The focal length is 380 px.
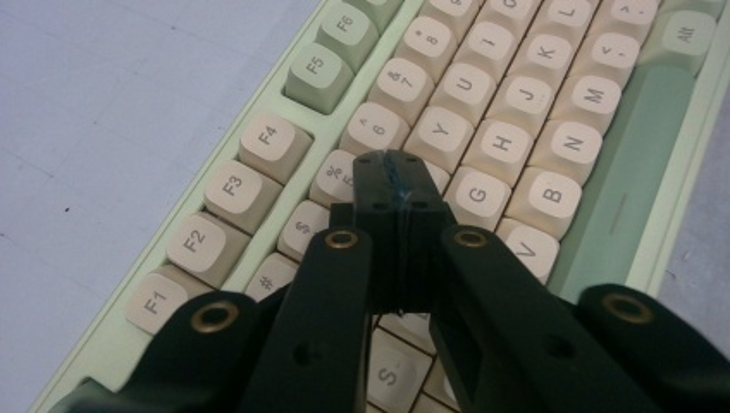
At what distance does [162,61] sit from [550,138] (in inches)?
6.90

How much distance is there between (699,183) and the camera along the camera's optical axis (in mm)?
134

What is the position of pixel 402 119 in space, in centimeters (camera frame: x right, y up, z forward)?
(1.1, 2.8, 11.8)

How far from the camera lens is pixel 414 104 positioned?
12.0 centimetres

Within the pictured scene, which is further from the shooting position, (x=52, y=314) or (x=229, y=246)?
(x=52, y=314)

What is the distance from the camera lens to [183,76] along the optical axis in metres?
0.175

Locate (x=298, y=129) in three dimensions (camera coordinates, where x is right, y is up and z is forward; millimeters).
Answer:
(-21, 24, 117)

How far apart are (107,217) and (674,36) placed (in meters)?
0.220

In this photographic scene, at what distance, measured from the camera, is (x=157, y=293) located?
102mm

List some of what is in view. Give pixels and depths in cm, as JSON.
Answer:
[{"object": "keyboard", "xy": [482, 129], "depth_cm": 11.8}]

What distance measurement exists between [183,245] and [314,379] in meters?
0.073

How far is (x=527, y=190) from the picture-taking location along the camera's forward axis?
110 mm

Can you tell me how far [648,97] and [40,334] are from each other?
0.230m

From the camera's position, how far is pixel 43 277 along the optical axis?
0.489ft

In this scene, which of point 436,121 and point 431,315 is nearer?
point 431,315

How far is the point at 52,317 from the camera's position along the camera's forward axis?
0.143m

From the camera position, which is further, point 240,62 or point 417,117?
point 240,62

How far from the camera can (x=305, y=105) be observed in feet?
0.418
